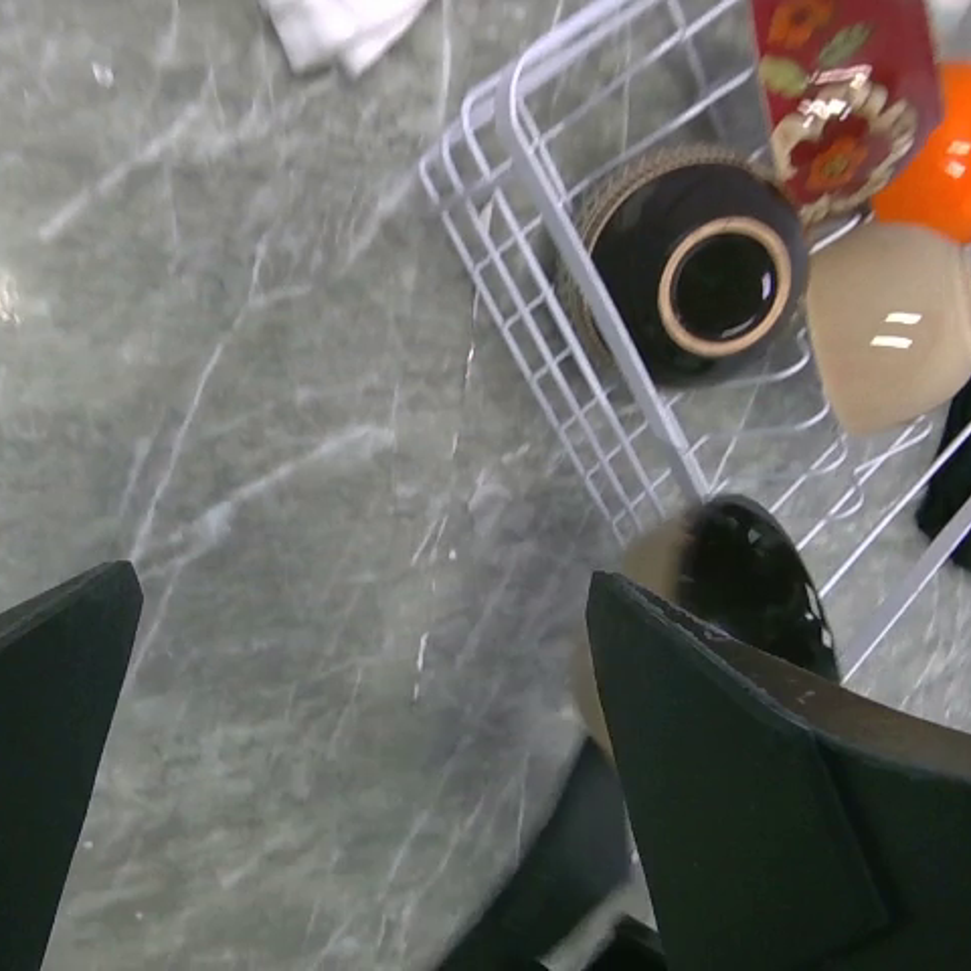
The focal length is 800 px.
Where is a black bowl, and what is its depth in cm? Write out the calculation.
Pixel: (692, 237)
Edges: (654, 155), (753, 352)
Size in pixels = sqrt((753 - 654)^2 + (352 - 155)^2) = 220 px
Physical size: about 9.3 cm
Depth = focal length * physical size / size in pixels = 800 * 9.3 / 220 = 33.8 cm
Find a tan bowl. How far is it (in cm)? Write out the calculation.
Pixel: (895, 312)
Edges: (877, 224), (914, 417)
Size in pixels = sqrt((914 - 877)^2 + (417 - 224)^2) = 197 px
Physical size: about 9.7 cm
Depth = focal length * physical size / size in pixels = 800 * 9.7 / 197 = 39.4 cm
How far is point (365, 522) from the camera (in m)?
0.374
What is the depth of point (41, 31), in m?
0.289
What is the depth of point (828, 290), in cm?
37.9
